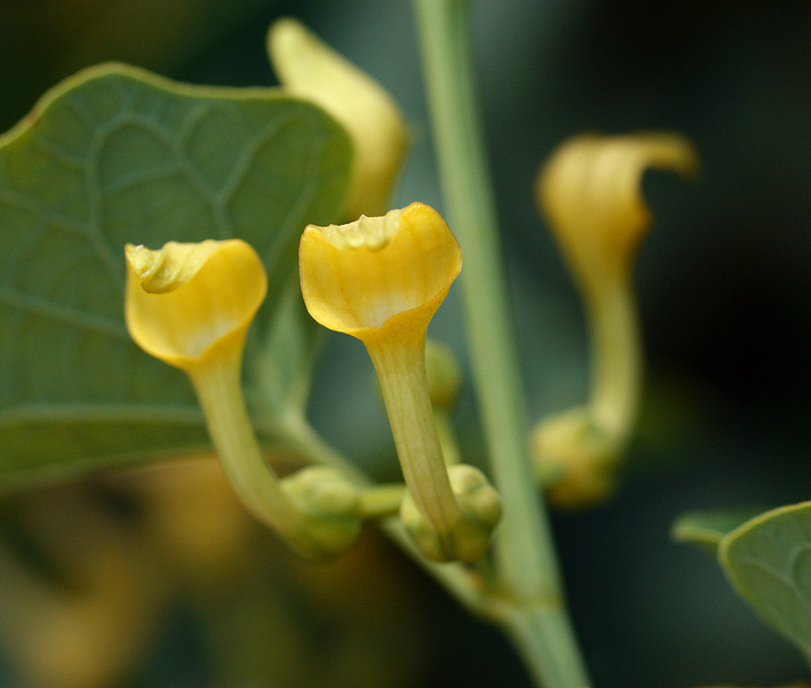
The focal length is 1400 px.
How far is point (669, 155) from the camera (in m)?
0.117
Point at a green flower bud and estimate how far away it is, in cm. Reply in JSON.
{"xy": [466, 527], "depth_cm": 8.6}
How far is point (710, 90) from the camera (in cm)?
15.5
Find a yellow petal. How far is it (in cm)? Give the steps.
Pixel: (347, 108)
Opposite edges: (286, 19), (393, 183)
Apparent size = √((393 − 286)² + (183 − 19)²) = 196 px
True size ≈ 1.5 cm
Distance from the camera = focal length × true size / apparent size = 1400 × 1.5 / 196 = 10.7 cm
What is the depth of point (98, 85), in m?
0.096
